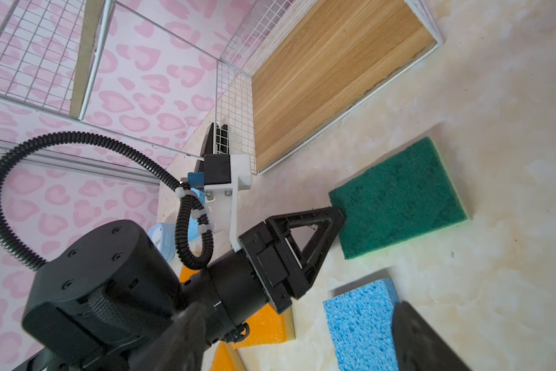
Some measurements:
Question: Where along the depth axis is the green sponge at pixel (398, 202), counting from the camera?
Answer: about 22.7 centimetres

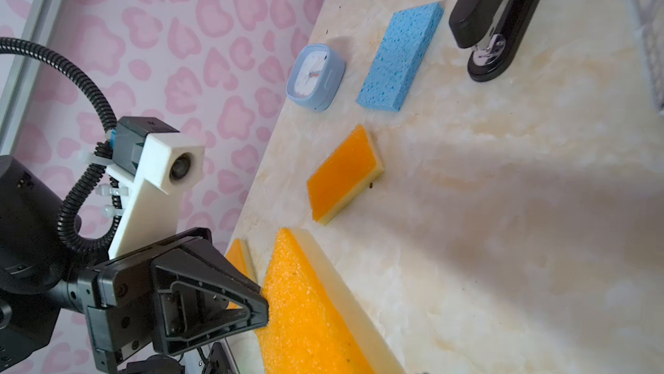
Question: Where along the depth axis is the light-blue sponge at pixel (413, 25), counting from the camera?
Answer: about 38.1 centimetres

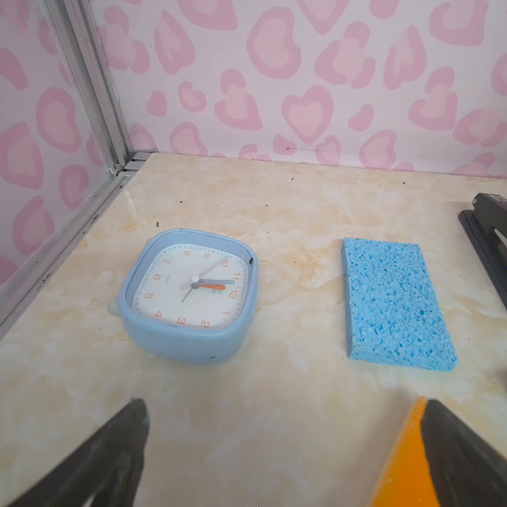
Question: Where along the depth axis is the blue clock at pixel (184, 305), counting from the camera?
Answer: about 19.9 centimetres

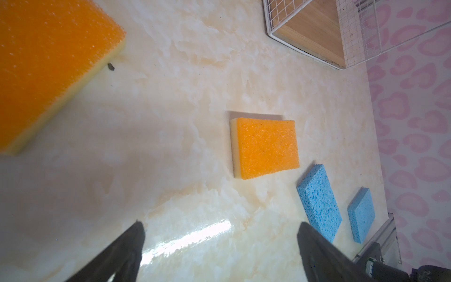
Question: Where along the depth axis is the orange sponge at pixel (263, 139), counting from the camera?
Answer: about 20.9 centimetres

